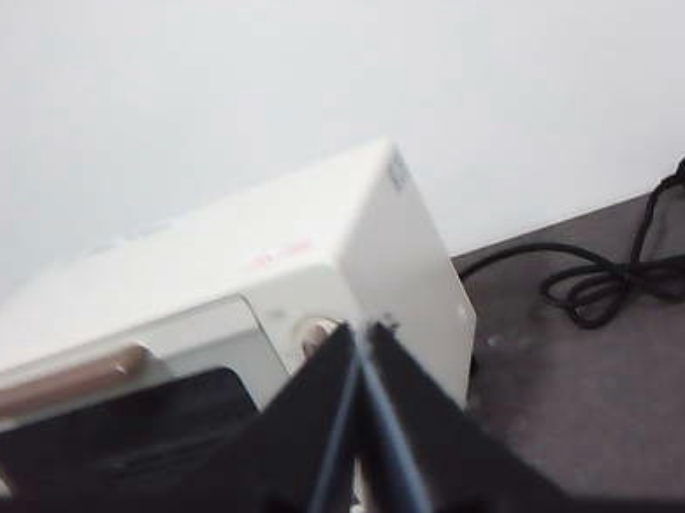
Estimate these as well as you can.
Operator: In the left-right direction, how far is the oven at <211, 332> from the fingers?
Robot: left 9.2 centimetres
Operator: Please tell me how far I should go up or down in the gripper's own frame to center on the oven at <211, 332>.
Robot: down 18.3 centimetres
